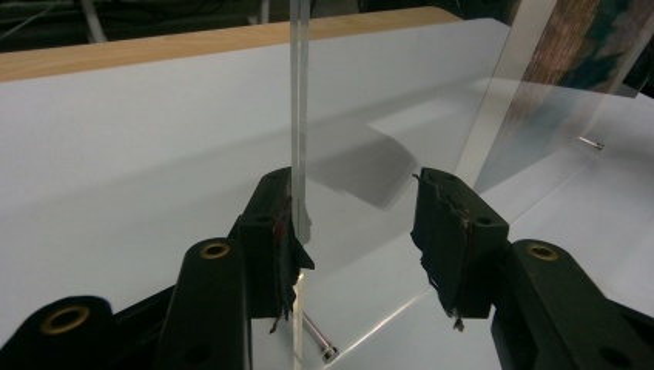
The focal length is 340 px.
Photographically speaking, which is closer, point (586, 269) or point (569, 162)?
point (586, 269)

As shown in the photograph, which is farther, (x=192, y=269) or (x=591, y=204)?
(x=591, y=204)

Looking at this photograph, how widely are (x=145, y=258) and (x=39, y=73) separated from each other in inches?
9.23

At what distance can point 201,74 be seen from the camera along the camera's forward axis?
29.4cm

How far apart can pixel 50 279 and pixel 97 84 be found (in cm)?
17.2

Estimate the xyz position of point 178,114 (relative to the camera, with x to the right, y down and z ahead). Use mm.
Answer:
(-111, -53, 252)

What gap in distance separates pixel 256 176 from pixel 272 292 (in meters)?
0.150

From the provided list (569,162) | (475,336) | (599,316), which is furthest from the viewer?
(569,162)

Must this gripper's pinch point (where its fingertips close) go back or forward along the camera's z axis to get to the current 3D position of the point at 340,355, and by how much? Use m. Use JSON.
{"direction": "forward", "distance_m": 0.040}

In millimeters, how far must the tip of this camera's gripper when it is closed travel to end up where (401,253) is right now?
97

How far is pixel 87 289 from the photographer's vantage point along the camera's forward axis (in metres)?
0.155

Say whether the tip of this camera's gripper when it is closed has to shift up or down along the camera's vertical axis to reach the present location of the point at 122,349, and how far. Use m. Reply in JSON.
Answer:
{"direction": "down", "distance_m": 0.023}

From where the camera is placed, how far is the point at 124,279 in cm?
16.1

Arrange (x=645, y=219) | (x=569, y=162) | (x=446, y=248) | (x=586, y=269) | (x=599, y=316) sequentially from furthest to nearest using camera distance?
(x=569, y=162) → (x=645, y=219) → (x=586, y=269) → (x=446, y=248) → (x=599, y=316)

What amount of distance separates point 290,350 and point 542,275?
0.397 feet

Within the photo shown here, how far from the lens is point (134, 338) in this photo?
6.3 centimetres

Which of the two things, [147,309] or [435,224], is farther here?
[435,224]

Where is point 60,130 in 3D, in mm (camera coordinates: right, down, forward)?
(-177, -36, 222)

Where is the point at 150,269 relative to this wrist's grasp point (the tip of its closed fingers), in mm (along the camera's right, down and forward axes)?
(-98, 36, 54)

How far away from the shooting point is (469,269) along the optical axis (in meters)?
0.075

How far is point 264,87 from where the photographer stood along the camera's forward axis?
11.64 inches

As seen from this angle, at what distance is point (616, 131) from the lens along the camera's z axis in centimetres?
35.7

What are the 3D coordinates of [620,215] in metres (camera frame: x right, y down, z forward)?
(0.228, 0.024, 0.255)

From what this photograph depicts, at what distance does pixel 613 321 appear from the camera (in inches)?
2.04

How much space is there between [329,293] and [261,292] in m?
0.102

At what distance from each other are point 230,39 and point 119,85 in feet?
0.534

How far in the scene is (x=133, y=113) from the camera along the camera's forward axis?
0.803ft
